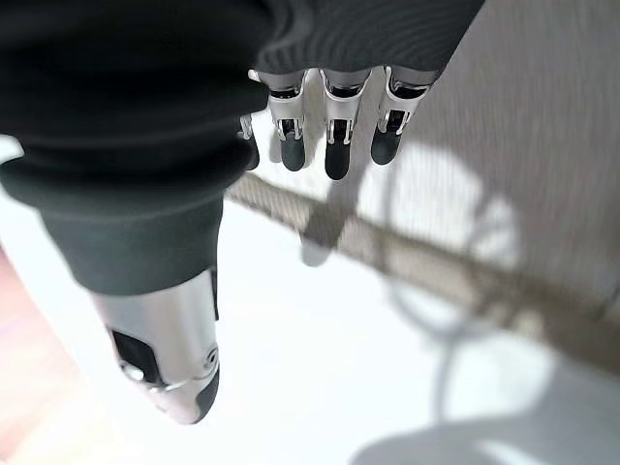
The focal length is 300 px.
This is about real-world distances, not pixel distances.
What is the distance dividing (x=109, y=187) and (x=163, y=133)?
0.013 m

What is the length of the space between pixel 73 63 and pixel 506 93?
15.3 cm

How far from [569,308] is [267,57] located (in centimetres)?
19.2

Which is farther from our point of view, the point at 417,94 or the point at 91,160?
the point at 417,94

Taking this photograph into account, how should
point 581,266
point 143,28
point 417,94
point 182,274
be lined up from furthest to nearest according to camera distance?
point 581,266 > point 417,94 > point 182,274 > point 143,28

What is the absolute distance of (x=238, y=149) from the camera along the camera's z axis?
0.206ft

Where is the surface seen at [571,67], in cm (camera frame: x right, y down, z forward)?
(10.4, -6.8, 11.4)

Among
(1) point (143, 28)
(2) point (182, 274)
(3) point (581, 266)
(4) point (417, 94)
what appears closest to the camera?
(1) point (143, 28)

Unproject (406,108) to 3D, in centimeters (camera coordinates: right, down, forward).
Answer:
(4.2, -5.3, 11.7)

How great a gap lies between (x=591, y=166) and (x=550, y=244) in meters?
0.040

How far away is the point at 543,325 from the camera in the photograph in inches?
6.62

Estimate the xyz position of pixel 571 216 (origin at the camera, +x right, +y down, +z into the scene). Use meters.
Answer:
(0.128, -0.014, 0.142)

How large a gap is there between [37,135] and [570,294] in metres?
0.216

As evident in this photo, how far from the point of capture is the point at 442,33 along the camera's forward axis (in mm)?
64

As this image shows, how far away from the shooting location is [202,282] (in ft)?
0.241

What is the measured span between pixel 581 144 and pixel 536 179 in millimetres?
20

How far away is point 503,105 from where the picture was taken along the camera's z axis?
13.2cm

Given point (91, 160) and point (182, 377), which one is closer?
point (91, 160)

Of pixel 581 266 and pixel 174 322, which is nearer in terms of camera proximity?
pixel 174 322

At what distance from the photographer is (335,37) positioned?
0.062 meters

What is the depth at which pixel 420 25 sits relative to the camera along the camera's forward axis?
0.061 m

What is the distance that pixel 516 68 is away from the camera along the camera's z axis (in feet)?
0.402

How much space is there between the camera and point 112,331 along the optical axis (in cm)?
7.4
